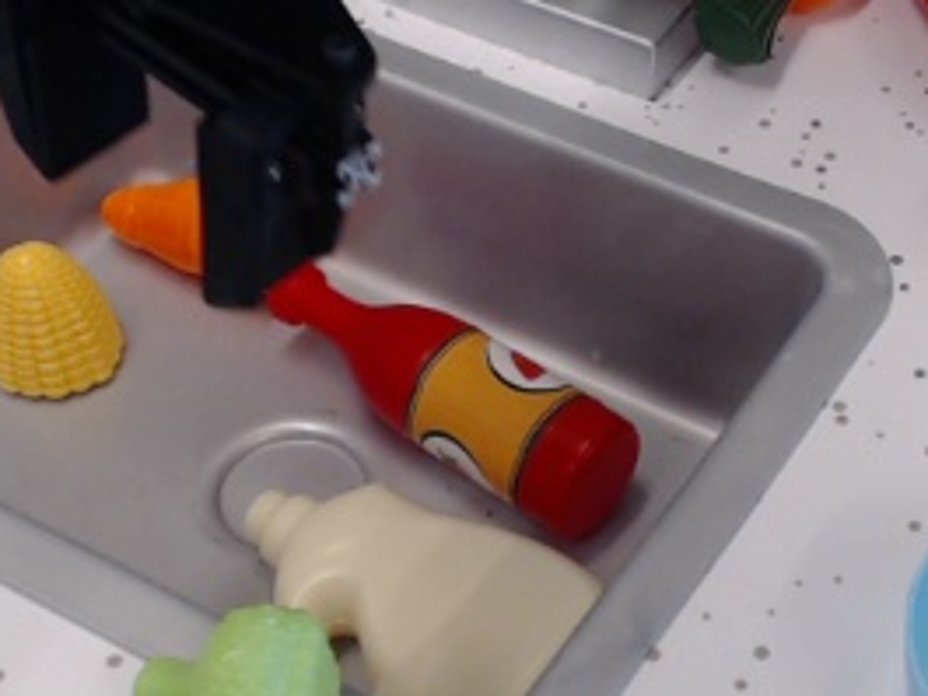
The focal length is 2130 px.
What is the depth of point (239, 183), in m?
0.362
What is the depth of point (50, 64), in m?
0.401
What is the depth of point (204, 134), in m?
0.362
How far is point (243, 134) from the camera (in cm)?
35.6
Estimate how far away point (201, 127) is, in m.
0.361
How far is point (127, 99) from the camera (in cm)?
42.4
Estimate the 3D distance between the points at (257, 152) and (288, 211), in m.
0.034
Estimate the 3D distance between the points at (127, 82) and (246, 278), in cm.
6.3
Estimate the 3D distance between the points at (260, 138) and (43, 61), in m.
0.068
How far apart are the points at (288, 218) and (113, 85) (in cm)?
5.6
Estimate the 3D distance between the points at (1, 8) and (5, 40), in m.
0.008
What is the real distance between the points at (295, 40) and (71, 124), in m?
0.084
